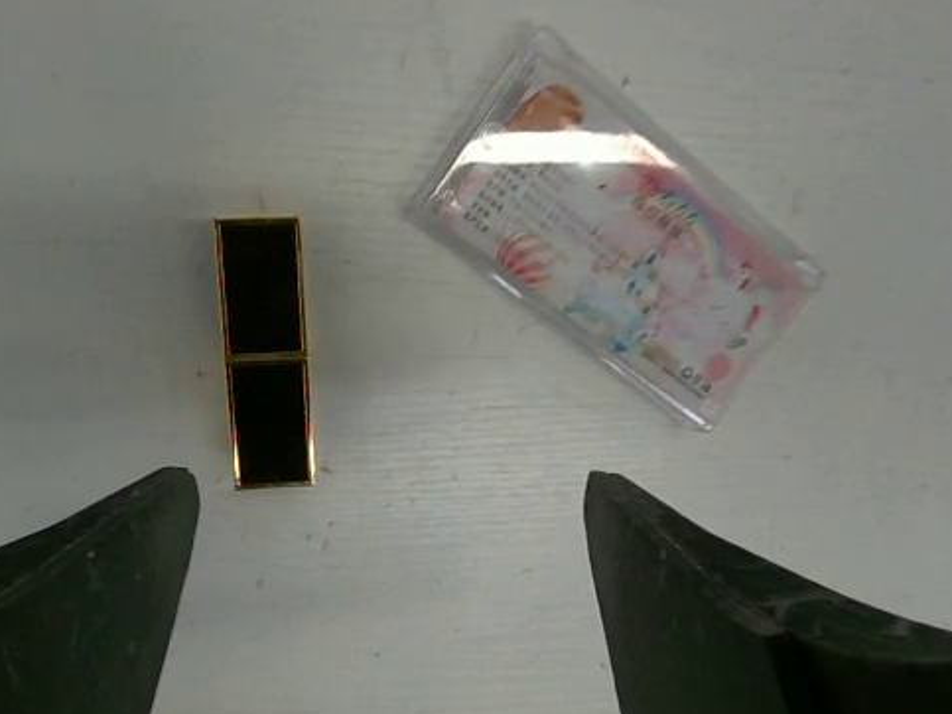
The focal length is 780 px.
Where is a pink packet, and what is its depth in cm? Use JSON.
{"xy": [617, 285], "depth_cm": 22.7}
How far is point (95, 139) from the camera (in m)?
0.209
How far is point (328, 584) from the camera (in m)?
0.250
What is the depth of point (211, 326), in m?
0.226
